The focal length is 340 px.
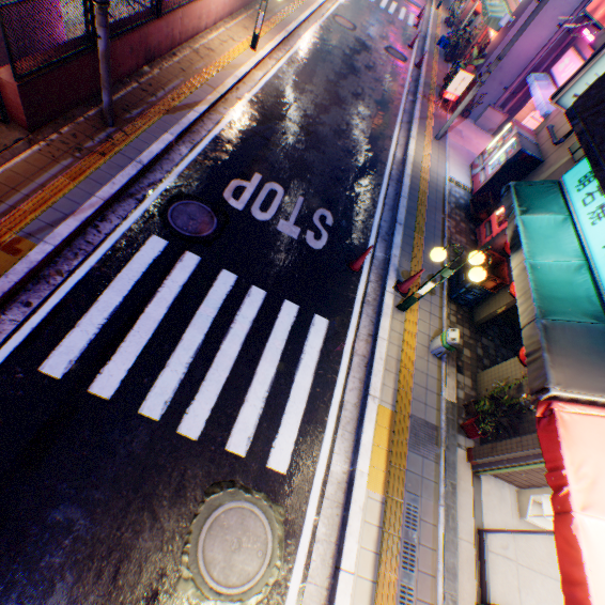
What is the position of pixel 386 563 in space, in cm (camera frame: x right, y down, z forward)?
(126, 394, 527)

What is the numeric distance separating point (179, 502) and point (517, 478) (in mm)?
5999

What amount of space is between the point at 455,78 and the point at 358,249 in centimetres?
1139

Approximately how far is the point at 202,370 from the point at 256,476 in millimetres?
1904

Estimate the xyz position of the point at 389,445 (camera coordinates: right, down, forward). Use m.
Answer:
(1.57, 2.58, 6.30)

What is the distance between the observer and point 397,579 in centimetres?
523

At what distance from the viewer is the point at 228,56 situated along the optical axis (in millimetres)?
11215

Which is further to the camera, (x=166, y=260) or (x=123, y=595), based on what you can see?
(x=166, y=260)

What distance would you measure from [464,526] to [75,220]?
879cm

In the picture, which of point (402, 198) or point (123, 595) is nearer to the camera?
point (123, 595)

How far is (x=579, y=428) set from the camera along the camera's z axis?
427cm

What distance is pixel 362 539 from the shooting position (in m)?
5.33

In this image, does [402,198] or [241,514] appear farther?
[402,198]

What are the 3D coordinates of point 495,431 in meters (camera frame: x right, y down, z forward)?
(3.48, 2.32, 6.32)

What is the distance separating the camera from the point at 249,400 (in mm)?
5938

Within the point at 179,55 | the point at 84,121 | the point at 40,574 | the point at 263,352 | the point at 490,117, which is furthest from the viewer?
the point at 490,117

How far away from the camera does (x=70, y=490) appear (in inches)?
174

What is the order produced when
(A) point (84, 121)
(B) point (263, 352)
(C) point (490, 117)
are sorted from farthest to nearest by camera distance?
(C) point (490, 117)
(A) point (84, 121)
(B) point (263, 352)

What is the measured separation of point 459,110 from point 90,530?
52.3 feet

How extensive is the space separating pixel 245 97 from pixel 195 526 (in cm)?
1133

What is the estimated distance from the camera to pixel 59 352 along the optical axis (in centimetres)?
517

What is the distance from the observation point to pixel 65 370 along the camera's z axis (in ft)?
16.7

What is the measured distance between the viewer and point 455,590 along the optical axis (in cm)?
545
